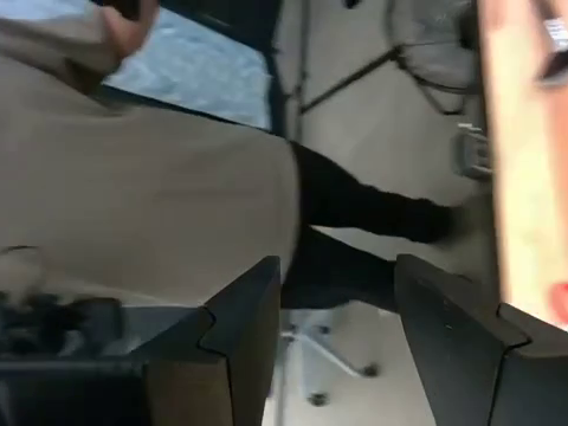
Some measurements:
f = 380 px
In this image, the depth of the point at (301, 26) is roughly 111 inches.
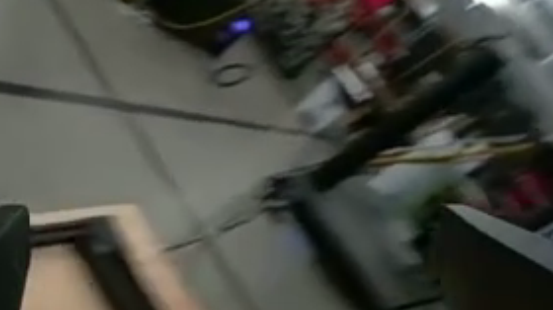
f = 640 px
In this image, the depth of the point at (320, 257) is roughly 46 inches.
